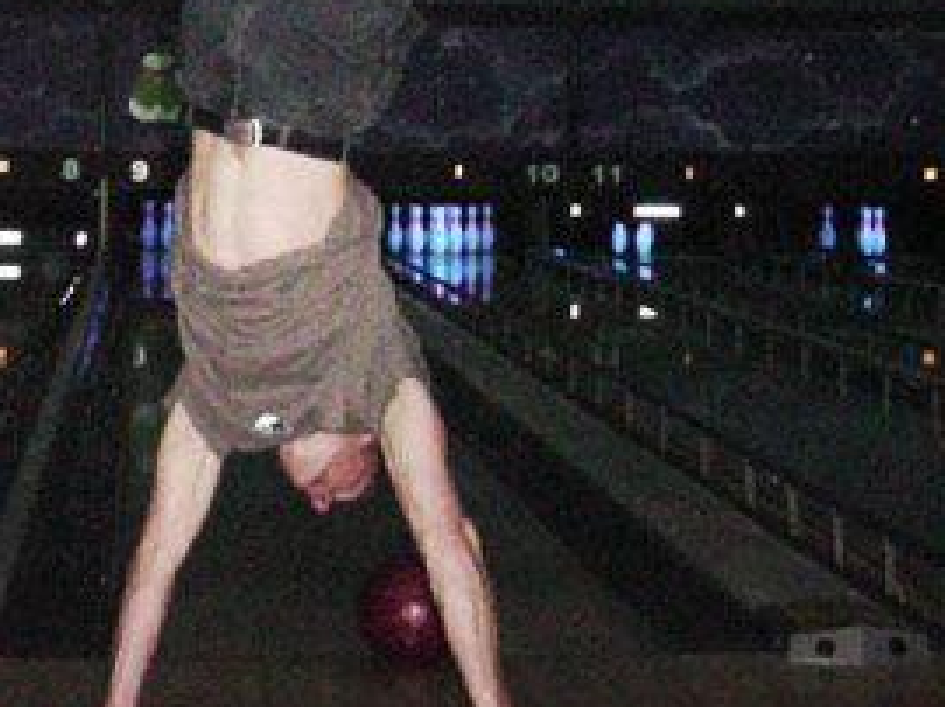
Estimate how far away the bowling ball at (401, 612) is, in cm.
457.8
